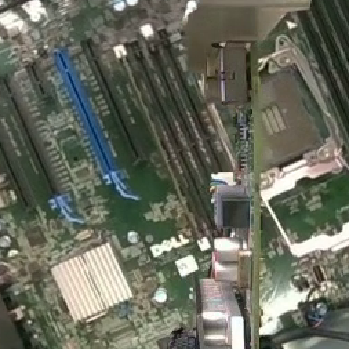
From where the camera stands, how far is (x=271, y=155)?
0.373m

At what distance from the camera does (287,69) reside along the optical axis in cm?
37.3

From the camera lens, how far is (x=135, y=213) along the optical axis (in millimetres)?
377

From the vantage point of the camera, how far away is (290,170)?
1.210 feet

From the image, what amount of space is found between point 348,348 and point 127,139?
0.217 m

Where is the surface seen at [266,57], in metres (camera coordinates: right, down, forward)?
(0.064, -0.080, 0.373)

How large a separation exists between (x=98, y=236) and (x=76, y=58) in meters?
0.123

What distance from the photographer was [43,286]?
0.378m

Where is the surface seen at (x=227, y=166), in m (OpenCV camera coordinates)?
(0.037, -0.006, 0.375)

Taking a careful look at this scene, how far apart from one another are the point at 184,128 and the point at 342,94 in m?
0.112

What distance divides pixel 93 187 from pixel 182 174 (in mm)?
62

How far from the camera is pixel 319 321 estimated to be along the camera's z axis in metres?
0.359

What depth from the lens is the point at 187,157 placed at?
1.227ft

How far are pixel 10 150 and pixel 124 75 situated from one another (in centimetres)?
9.4

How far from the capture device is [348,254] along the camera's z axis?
0.374 metres

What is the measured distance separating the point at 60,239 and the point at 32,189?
0.039 m

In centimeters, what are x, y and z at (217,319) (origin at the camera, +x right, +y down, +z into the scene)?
(1.1, 3.7, 13.9)

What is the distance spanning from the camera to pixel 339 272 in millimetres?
374
